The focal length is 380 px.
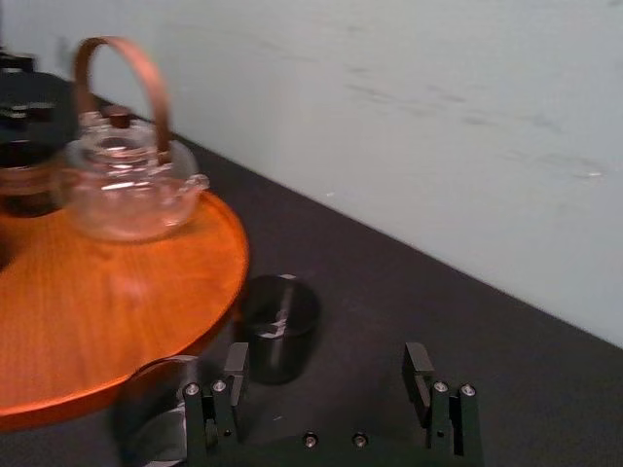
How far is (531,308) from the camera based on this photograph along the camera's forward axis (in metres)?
0.414

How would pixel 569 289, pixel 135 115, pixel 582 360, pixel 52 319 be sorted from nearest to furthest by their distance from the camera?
1. pixel 52 319
2. pixel 582 360
3. pixel 569 289
4. pixel 135 115

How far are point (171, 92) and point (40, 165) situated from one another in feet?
0.948

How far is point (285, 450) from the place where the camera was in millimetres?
120

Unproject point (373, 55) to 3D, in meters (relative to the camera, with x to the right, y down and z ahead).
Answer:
(0.064, -0.199, 0.412)

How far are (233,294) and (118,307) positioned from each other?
98 mm

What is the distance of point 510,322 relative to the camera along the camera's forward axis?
15.44 inches

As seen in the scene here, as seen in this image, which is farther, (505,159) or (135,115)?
(135,115)

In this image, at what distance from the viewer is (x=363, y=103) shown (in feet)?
1.444

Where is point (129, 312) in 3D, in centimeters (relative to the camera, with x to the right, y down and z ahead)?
(-15.7, 6.3, 32.6)

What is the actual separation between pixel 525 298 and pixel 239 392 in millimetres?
385

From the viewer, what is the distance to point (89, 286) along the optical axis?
343mm

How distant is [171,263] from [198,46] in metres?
0.341

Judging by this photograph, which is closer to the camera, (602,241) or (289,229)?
(602,241)

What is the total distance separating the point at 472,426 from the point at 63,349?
11.35 inches

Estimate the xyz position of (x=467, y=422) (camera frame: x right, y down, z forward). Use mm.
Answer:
(57, 68, 141)

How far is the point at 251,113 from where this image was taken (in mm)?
540

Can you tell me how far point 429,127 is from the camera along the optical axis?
41.0 centimetres

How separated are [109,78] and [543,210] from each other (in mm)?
730

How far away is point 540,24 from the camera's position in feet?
1.058

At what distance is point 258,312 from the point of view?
1.081 feet

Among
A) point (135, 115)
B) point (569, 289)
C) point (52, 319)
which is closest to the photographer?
point (52, 319)

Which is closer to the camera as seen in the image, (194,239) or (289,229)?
(194,239)
